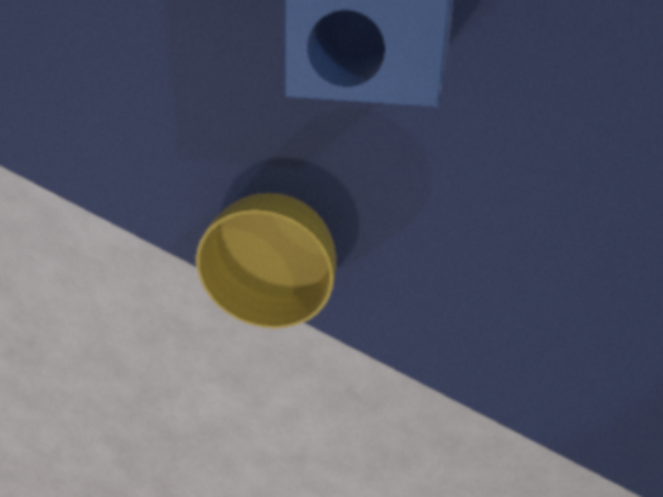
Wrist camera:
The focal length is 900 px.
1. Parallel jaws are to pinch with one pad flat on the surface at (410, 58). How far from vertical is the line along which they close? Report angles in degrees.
0°.
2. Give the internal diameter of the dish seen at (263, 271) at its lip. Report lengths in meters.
0.07 metres.
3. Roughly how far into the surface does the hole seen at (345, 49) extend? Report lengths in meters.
0.03 metres.
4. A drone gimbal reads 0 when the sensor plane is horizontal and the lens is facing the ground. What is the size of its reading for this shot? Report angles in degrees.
33°.
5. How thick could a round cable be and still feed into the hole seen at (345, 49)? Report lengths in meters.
0.03 metres.
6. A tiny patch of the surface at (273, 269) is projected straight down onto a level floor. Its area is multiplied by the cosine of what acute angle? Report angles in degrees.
0°.
